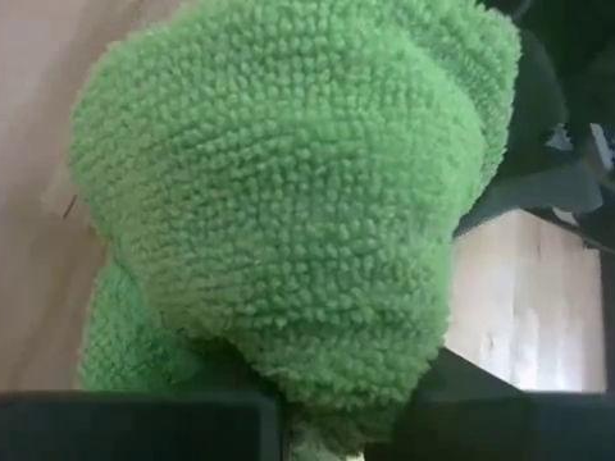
The depth at the spot at 575,137 is 15 cm.
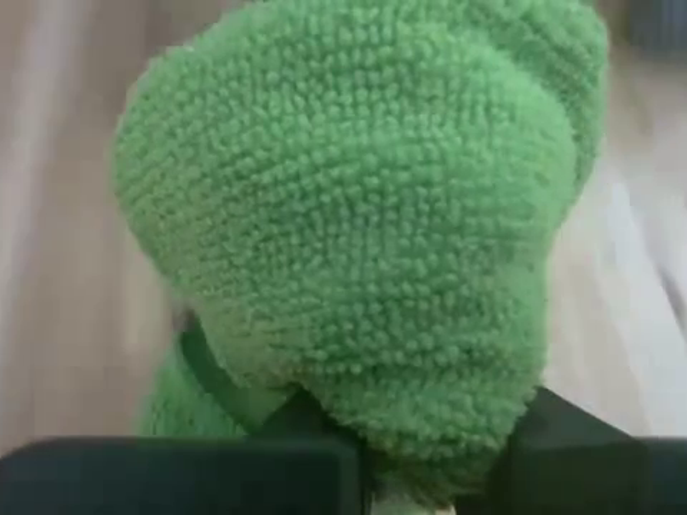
The depth at the spot at 660,401 is 22 cm.
